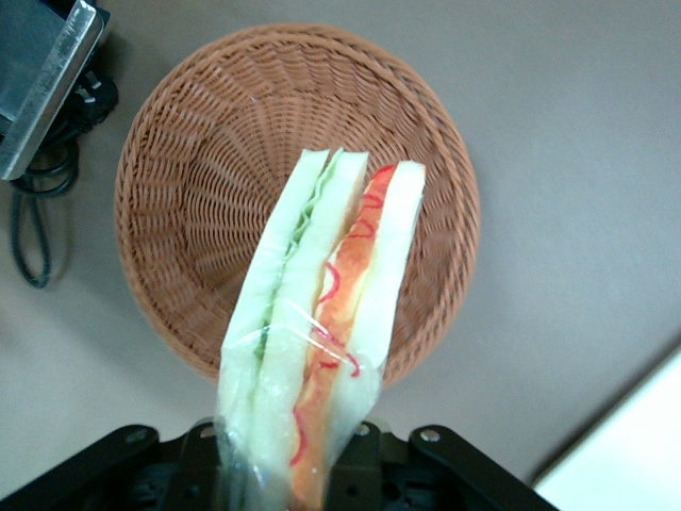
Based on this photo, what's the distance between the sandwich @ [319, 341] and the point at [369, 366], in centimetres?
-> 1.5 centimetres
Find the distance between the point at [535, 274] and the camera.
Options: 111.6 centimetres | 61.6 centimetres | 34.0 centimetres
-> 34.0 centimetres
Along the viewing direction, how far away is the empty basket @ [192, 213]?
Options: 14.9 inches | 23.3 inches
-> 14.9 inches
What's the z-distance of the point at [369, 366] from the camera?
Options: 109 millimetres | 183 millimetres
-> 109 millimetres
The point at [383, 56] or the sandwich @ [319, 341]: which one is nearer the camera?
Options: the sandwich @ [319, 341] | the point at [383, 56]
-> the sandwich @ [319, 341]
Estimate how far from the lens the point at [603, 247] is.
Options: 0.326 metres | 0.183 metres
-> 0.326 metres
